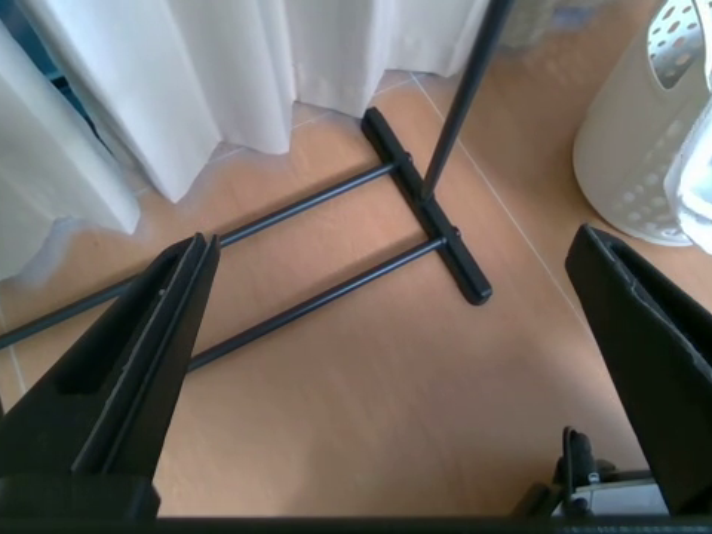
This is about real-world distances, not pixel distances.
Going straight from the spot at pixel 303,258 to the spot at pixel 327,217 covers 8.7cm.
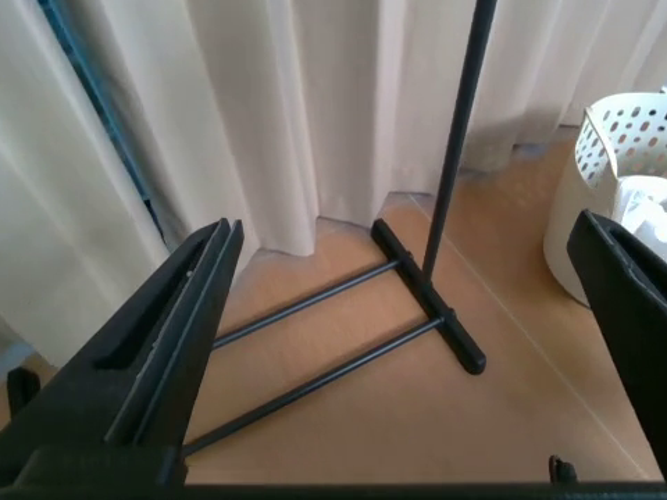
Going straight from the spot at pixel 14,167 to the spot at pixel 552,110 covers 112.1cm.
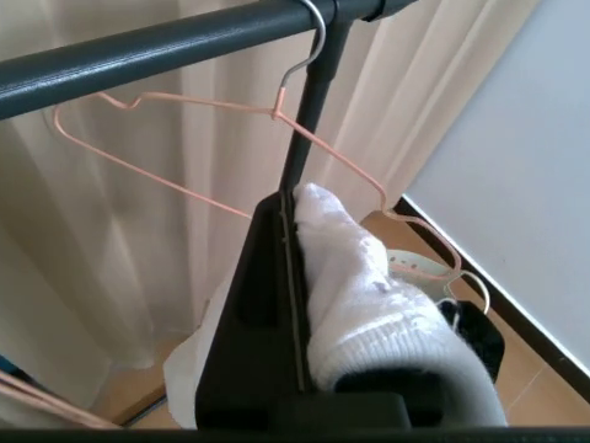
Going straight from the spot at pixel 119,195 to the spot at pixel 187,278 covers 33.1cm.
